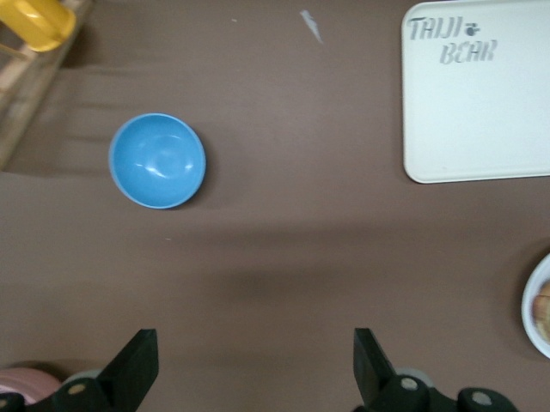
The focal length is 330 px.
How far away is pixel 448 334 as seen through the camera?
0.56m

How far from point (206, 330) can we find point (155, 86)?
1.312ft

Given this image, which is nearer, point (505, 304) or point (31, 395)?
point (31, 395)

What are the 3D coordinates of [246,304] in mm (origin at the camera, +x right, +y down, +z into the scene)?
(-52, 157, 551)

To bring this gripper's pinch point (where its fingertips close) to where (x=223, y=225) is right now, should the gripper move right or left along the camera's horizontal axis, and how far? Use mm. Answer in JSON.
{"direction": "left", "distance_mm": 76}

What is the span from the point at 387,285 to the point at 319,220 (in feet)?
0.52

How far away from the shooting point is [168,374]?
568 mm

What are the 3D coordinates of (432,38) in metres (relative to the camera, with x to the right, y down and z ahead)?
(0.232, -0.258, 0.495)

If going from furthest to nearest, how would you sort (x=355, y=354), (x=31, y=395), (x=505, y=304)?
(x=505, y=304), (x=31, y=395), (x=355, y=354)

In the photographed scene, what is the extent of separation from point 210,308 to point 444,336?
397 millimetres

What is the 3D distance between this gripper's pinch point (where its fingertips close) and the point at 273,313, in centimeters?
40.5

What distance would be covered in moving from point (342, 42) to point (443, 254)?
371mm

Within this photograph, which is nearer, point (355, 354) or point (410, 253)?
point (355, 354)

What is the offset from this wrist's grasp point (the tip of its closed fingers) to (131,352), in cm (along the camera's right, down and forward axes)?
(-4.5, -0.8, -3.8)

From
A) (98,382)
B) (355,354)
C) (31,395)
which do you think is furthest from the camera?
(31,395)

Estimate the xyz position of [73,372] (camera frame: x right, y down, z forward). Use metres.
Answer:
(-0.352, 0.280, 0.568)

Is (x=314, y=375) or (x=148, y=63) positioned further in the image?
(x=314, y=375)

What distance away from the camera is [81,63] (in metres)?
0.50

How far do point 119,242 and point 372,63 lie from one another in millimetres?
487

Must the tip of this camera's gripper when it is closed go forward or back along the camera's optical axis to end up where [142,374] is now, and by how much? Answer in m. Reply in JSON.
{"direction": "back", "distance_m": 0.031}

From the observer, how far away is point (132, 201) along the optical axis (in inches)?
20.83

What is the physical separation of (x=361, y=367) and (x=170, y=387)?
1.793 ft

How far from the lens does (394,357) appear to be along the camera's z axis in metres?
0.56

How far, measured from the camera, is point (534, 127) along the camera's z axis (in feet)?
1.68

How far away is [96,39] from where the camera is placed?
19.56 inches

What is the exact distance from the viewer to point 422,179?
0.52 meters

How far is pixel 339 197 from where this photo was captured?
1.733ft
